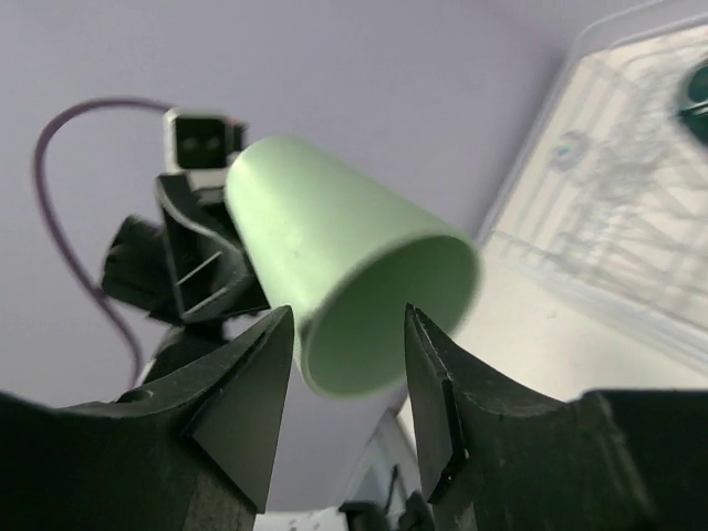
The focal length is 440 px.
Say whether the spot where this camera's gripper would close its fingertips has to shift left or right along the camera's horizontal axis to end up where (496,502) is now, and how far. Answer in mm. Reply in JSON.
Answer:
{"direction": "right", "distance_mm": 23}

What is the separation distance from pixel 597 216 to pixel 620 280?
0.335 ft

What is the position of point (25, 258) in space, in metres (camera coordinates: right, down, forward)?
(-0.492, -0.007, 0.629)

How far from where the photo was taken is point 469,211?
77.9 centimetres

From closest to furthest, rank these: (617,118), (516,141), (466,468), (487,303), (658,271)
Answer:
1. (466,468)
2. (658,271)
3. (617,118)
4. (487,303)
5. (516,141)

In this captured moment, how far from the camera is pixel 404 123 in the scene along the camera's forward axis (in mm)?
711

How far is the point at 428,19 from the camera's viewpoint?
2.219 ft

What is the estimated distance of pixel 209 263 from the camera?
260 millimetres

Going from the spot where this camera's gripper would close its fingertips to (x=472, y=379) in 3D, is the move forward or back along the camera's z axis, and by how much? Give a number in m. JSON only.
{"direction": "back", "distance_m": 0.064}

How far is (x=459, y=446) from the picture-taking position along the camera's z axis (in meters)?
0.068

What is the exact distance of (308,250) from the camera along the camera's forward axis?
0.178 meters

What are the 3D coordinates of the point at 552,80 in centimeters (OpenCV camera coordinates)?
(33.0, -31.8, 75.1)

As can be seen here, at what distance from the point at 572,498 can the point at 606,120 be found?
2.244 feet

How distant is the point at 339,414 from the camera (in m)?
0.834

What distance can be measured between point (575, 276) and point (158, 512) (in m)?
0.571

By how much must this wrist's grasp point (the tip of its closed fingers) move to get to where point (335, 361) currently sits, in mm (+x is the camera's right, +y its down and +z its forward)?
(-7, 27, 52)

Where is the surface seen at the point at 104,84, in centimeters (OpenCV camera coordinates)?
(-35.9, -24.8, 59.8)

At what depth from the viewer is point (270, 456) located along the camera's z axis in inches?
4.65

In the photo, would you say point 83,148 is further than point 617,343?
Yes

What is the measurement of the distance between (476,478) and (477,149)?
75.2 cm

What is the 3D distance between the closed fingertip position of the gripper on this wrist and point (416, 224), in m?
0.048

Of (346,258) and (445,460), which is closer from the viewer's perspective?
(445,460)

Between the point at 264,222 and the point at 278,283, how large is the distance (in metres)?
0.037

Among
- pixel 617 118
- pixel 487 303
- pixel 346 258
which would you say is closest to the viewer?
pixel 346 258

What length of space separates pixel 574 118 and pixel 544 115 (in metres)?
0.082

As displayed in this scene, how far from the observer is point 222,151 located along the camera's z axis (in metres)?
0.339
